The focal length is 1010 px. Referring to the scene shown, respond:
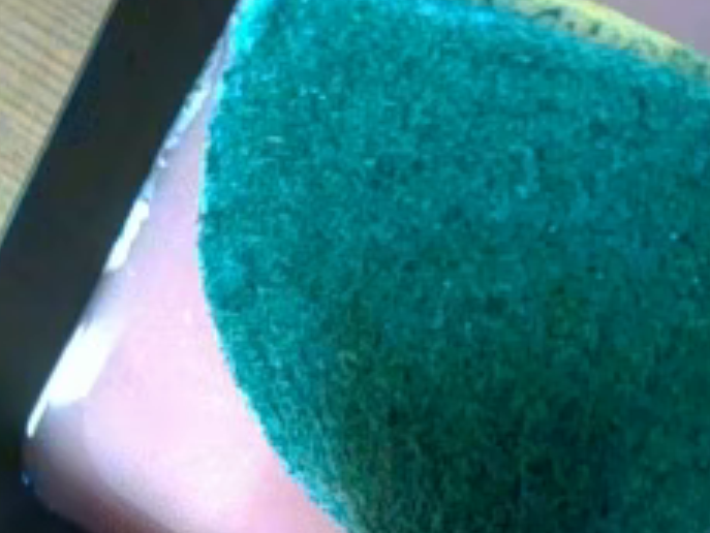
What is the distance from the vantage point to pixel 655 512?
7.0 cm

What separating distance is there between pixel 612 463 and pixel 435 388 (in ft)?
0.04

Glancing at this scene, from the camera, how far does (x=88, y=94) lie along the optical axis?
0.794 feet

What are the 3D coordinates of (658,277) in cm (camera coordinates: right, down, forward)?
(2.1, 0.1, 6.8)

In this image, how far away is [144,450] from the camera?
0.925ft

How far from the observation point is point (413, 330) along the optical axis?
7.1 cm

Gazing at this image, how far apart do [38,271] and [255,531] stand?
8.7cm

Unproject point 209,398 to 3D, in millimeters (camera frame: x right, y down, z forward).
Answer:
(-37, 35, 275)

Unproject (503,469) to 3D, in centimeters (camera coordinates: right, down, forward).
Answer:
(1.1, 1.4, 7.0)

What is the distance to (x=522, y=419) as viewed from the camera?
6.9cm

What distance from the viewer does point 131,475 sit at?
0.28m

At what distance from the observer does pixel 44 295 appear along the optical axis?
269 millimetres

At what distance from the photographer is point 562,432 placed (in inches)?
2.71

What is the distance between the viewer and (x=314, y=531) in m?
0.27

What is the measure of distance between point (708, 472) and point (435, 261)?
25 millimetres
